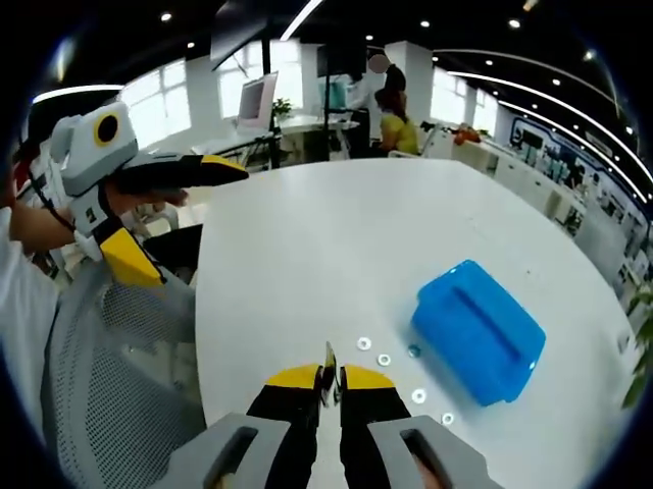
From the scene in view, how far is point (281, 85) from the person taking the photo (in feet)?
9.786

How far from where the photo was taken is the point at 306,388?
0.244 feet

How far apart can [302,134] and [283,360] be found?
282.4cm

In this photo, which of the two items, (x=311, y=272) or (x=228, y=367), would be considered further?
(x=311, y=272)

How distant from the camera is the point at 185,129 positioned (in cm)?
286.9

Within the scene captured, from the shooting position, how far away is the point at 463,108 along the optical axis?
11.899ft

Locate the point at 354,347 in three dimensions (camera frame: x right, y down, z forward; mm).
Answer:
(28, 98, 226)

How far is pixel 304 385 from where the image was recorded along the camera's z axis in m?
0.077

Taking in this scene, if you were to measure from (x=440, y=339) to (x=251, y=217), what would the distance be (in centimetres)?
40.5

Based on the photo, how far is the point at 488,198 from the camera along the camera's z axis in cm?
57.5

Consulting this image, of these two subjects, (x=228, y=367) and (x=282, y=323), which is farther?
(x=282, y=323)

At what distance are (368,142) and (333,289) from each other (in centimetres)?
253.1

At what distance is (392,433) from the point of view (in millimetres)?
45

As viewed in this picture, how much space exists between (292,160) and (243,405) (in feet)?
9.500

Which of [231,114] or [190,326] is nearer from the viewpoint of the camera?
[190,326]

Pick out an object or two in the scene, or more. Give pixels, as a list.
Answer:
- tweezers [329, 352]

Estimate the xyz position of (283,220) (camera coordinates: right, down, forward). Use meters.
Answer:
(-0.091, -0.079, 0.417)

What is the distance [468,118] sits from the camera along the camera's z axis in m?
3.820
